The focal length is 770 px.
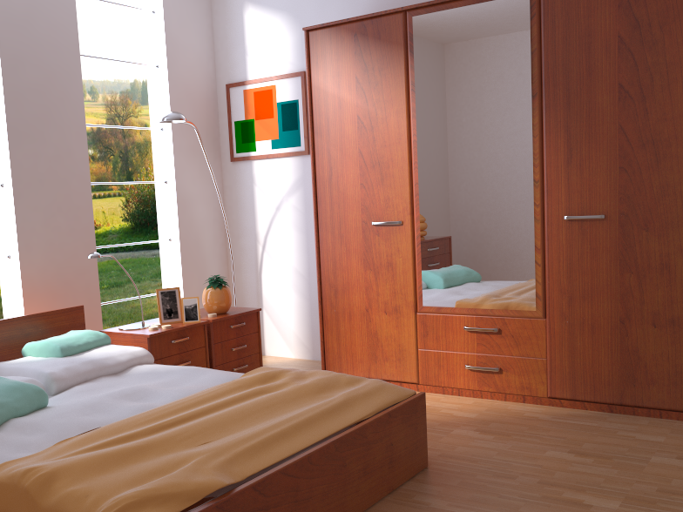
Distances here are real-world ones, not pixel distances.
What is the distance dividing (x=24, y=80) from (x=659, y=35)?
306cm

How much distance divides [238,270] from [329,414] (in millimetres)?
2813

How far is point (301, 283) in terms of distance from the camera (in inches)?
198

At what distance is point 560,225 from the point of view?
3654 mm

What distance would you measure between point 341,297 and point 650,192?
1692 mm

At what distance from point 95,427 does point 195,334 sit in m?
1.46

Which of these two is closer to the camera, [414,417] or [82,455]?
[82,455]

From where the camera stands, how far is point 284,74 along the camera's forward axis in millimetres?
4944

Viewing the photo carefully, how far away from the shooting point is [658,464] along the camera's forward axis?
2.93m

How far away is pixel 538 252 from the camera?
12.2ft

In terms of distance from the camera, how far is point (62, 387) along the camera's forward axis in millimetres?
3169

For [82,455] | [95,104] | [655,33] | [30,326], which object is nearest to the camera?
[82,455]

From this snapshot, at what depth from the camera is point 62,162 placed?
4187mm

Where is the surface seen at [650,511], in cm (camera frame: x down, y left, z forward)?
(82, -99, 251)

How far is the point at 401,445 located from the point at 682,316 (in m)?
1.46

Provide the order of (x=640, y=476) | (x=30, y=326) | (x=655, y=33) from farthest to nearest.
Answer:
(x=30, y=326)
(x=655, y=33)
(x=640, y=476)

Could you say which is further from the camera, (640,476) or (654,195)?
(654,195)

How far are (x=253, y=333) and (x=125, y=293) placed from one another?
2.56m

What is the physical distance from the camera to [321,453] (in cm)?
235

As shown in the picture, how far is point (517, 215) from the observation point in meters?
3.75

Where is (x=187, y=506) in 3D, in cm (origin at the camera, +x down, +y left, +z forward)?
(64, 39, 193)

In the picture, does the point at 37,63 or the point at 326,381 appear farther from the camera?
the point at 37,63

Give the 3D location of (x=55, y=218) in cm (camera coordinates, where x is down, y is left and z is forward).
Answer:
(-20, 156, 415)
